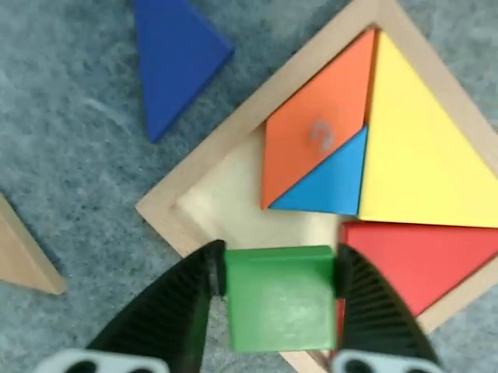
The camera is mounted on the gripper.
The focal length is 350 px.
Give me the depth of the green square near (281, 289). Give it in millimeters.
approx. 112 mm

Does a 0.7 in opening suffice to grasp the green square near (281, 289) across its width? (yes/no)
no

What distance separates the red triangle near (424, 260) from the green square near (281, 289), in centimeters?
approx. 6.5 cm

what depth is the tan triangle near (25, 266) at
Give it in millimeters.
approx. 144 mm

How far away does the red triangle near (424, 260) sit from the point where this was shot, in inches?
approx. 5.5 in

